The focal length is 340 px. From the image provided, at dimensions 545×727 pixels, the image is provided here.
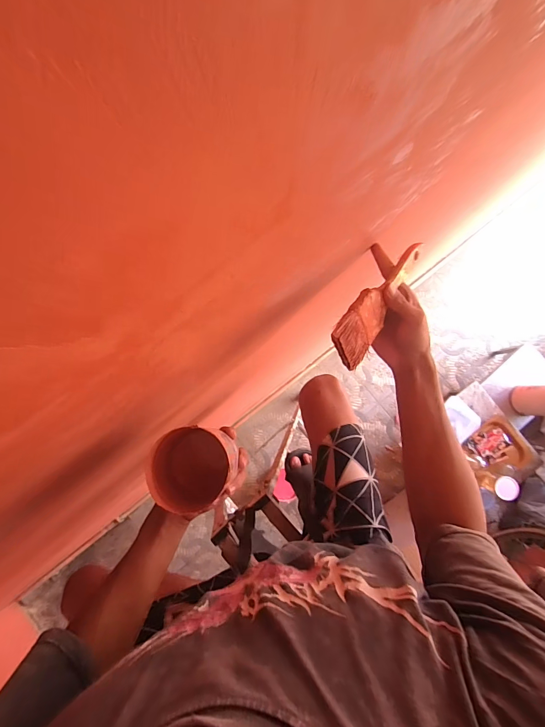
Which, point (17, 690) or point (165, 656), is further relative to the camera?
point (17, 690)

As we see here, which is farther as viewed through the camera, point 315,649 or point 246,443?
point 246,443

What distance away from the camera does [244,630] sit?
250mm

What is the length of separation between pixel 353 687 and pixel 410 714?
1.15 inches

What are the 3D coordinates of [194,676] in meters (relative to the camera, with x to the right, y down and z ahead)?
(-0.048, 0.194, 0.213)

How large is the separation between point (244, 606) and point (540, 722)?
7.68 inches

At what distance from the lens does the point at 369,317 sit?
0.405 m

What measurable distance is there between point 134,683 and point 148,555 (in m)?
0.232

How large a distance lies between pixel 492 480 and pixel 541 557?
30.4cm

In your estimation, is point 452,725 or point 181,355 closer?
point 452,725

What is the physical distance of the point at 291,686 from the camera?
7.43 inches

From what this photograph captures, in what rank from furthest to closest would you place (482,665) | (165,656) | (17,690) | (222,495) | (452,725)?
(222,495)
(17,690)
(165,656)
(482,665)
(452,725)

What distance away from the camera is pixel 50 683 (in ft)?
1.004

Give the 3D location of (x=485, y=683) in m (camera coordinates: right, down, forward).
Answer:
(0.109, 0.165, 0.177)

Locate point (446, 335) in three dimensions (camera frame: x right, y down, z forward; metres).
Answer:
(1.036, -0.165, 2.053)

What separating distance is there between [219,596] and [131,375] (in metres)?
0.229

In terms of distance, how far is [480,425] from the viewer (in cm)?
160.0

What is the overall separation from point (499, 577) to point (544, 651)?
3.84 inches

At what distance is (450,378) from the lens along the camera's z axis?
203.5 centimetres

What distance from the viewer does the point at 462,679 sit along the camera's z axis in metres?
0.181

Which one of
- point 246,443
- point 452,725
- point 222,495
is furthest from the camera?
point 246,443

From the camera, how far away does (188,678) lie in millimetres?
213

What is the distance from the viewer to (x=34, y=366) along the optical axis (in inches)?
6.51
